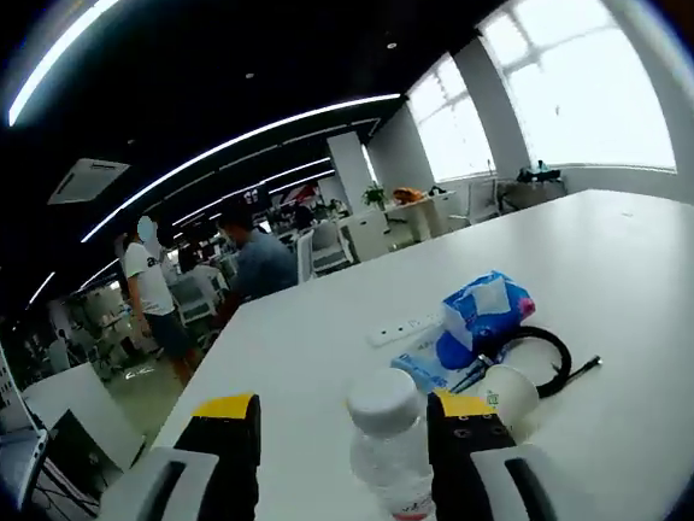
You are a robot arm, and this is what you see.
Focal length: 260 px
Q: I need to know which of the spot at (281, 257) and the spot at (394, 376) is farther from the camera.
A: The spot at (281, 257).
Q: Say which is more distant from the camera: the spot at (318, 292) or the spot at (435, 425).
A: The spot at (318, 292) is farther.
Q: Which is farther out, the spot at (409, 352) or the spot at (168, 202)?
A: I'd go with the spot at (168, 202).
Q: how far between the spot at (394, 376) and the spot at (318, 292)
In cm, please.
A: That's roughly 78.1 cm.
Q: Estimate the real-world distance between the spot at (327, 398) and the spot at (168, 202). In cm, please.
A: It's about 620.2 cm.
Q: Tell me how far into the scene the spot at (327, 398) sits, measured from the camera. In cm, please.
A: The camera is 34.7 cm from the spot at (327, 398).
